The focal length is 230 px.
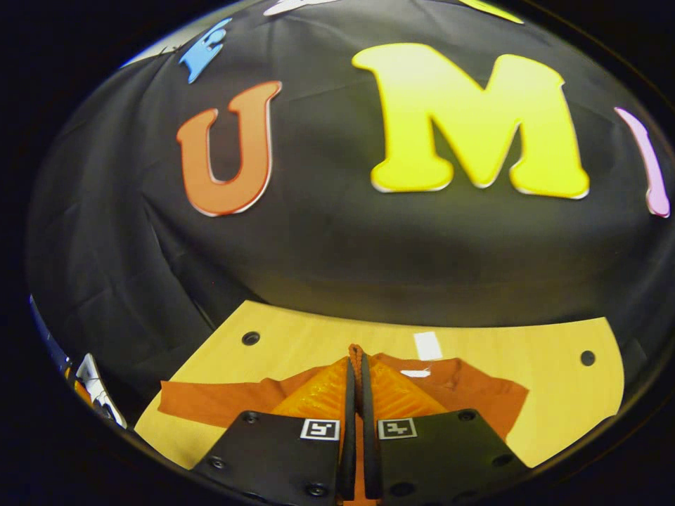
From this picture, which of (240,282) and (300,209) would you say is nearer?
(300,209)

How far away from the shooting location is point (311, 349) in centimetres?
47.7

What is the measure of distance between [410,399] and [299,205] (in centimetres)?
37.1

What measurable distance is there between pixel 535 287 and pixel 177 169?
34.60 inches

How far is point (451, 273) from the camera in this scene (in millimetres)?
364

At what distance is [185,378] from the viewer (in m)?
0.399

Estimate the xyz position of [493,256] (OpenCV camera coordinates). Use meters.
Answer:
(0.263, 0.004, 0.318)

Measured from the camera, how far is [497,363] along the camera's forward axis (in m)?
0.324

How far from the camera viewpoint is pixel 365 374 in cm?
10.5

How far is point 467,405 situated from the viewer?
251 millimetres

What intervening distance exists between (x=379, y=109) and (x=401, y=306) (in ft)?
1.402

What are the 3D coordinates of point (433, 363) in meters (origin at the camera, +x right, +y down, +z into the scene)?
(0.189, 0.253, 0.373)

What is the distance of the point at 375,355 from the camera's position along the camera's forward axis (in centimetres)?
42.6

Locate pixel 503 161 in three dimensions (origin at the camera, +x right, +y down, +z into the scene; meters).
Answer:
(0.239, -0.157, 0.238)

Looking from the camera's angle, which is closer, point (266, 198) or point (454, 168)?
point (454, 168)

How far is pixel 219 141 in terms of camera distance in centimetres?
37.1

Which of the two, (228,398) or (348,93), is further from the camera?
(228,398)

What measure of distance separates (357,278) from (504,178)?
0.336 metres

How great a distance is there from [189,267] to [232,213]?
362 mm

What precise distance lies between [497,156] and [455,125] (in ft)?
0.263

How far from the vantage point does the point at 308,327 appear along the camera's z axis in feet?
1.809

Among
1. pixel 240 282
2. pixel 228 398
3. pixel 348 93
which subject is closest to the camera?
pixel 348 93

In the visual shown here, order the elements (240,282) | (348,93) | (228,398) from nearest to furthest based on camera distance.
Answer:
(348,93) < (228,398) < (240,282)
